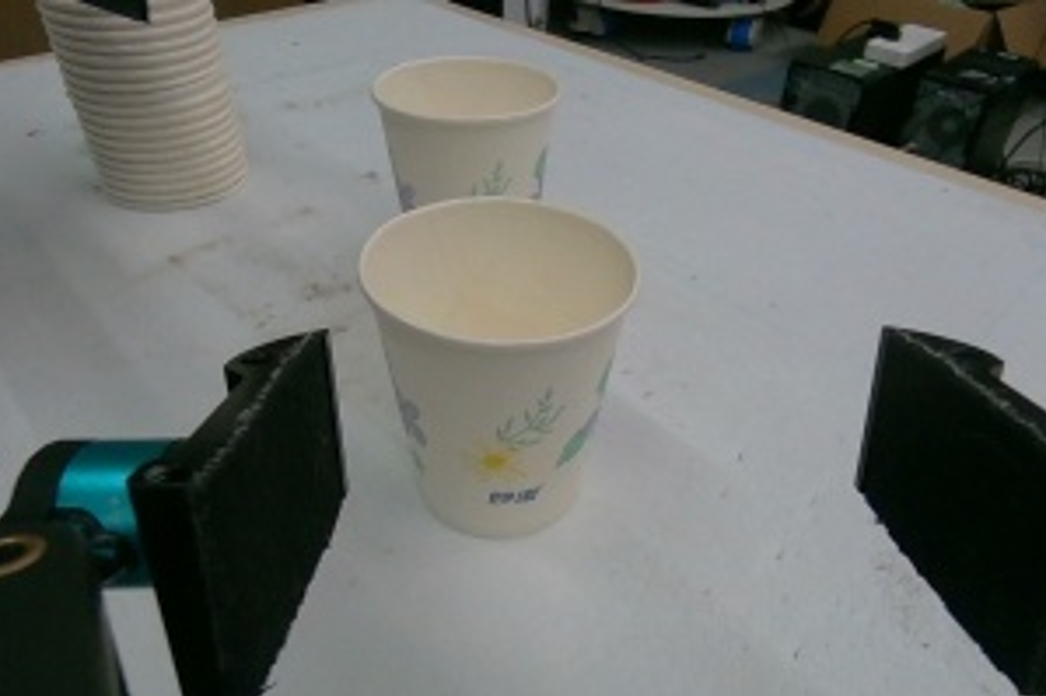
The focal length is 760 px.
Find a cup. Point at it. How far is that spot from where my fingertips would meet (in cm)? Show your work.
Where the fingertips would meet: pixel (601, 477), depth ≈ 11.2 cm
Cup: pixel (498, 274), depth ≈ 22.9 cm
Ahead = object depth - fingertip depth = 22.9 - 11.2 = 11.7 cm
Right of the fingertips ≈ -2.2 cm
Down from the fingertips ≈ -5.2 cm
Straight-line distance = √(ahead² + right² + down²) = √(11.7² + (-2.2)² + (-5.2)²) = 13.0 cm
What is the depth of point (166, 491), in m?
0.069
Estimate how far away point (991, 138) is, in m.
1.596
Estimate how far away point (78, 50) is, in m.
0.331
